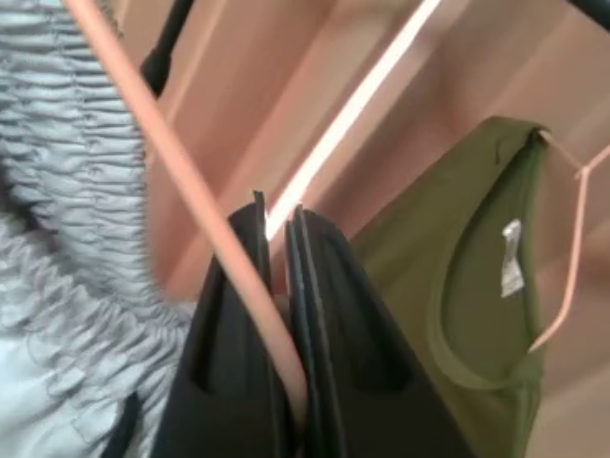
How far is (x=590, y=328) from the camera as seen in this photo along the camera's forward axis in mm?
595

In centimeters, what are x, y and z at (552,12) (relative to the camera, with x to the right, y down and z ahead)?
(21.1, -18.6, 50.0)

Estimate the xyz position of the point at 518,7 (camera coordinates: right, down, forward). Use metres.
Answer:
(0.186, -0.196, 0.511)

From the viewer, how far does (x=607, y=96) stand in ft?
1.641

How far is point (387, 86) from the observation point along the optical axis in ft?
1.859

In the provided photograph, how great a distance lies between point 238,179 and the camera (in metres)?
0.799

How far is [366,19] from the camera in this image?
0.572 meters

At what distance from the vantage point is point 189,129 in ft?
2.731

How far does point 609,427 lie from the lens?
0.621 m

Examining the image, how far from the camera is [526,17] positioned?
0.510 m

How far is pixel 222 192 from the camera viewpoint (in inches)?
32.89
